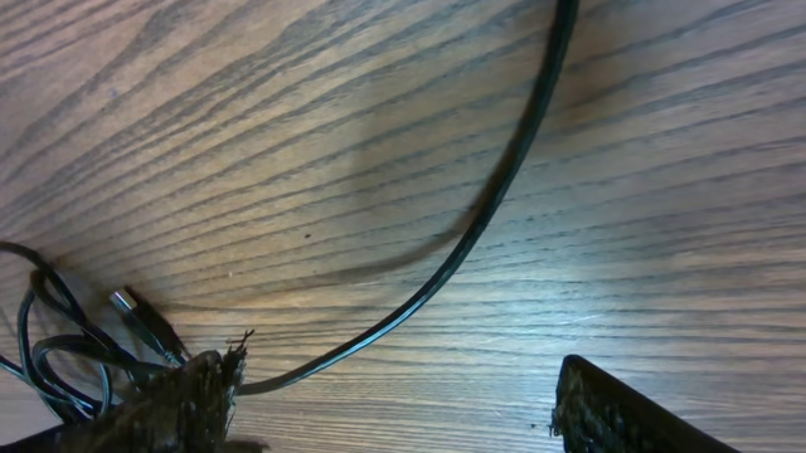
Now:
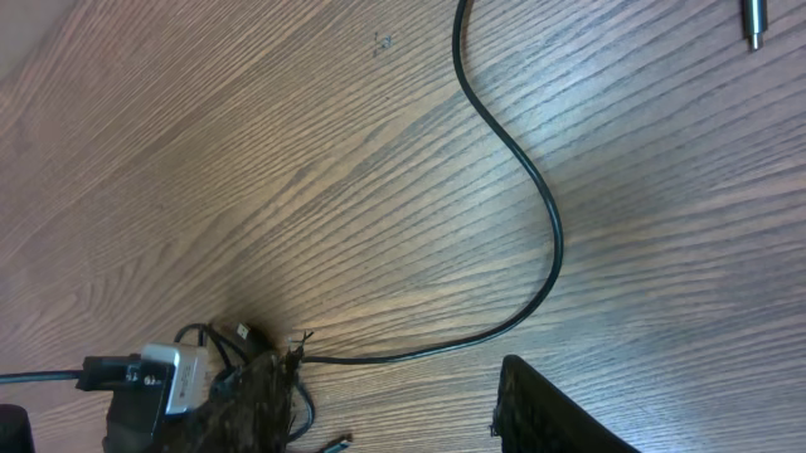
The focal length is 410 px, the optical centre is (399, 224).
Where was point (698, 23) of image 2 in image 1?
out of view
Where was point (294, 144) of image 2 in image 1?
out of view
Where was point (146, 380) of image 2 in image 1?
moved
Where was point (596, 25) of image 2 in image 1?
out of view
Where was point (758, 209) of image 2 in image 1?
out of view
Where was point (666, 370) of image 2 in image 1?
out of view
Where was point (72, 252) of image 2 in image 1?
out of view
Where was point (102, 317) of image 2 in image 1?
out of view
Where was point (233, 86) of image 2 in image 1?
out of view
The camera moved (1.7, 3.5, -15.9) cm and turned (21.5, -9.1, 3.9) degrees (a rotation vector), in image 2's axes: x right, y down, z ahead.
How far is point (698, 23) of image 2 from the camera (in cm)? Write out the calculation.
Same point in image 1: out of view, so can't triangulate
Estimated depth ~ 21.4 cm
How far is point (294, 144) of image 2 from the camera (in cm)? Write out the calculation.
Same point in image 1: out of view, so can't triangulate
Estimated depth ~ 32.5 cm
